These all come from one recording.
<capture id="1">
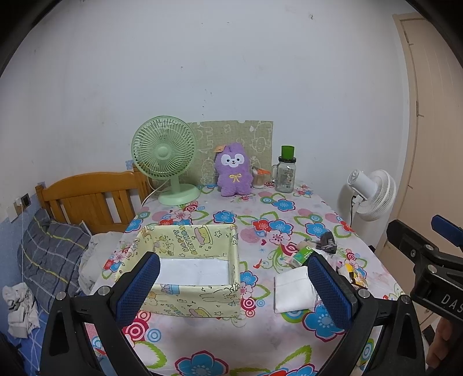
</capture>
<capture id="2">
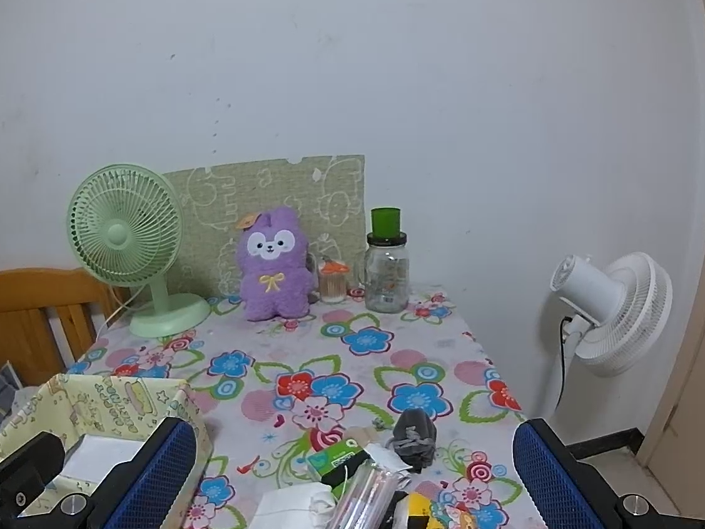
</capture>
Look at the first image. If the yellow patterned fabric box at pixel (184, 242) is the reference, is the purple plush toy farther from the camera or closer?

farther

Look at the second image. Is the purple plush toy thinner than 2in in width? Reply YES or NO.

NO

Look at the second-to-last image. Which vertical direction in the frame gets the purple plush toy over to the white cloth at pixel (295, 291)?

down

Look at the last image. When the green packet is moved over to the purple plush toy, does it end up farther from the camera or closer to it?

farther

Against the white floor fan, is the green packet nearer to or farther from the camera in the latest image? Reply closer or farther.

closer

